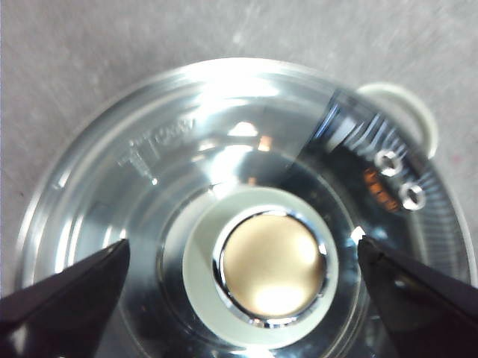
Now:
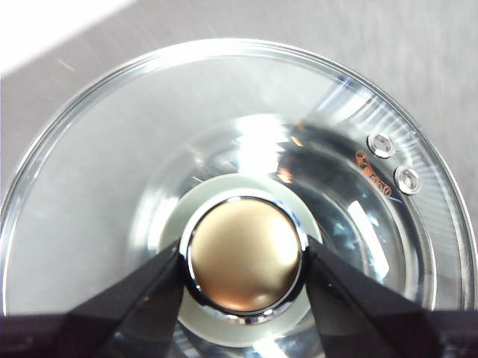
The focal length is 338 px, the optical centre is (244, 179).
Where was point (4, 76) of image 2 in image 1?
out of view
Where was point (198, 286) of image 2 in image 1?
moved
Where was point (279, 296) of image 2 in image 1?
moved
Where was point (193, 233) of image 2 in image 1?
moved
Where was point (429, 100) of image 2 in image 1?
[433, 47]
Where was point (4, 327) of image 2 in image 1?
on the gripper
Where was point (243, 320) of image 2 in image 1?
moved
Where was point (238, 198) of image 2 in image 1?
moved
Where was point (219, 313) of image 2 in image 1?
moved
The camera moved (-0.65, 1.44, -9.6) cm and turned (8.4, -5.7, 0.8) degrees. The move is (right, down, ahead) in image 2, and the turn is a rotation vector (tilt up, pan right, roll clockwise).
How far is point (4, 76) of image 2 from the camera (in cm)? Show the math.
Match in image 1: out of view, so can't triangulate
Depth by eye ~ 50.8 cm
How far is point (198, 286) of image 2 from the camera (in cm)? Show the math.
Match in image 1: it moved, so can't triangulate
Depth by eye ~ 10.7 cm
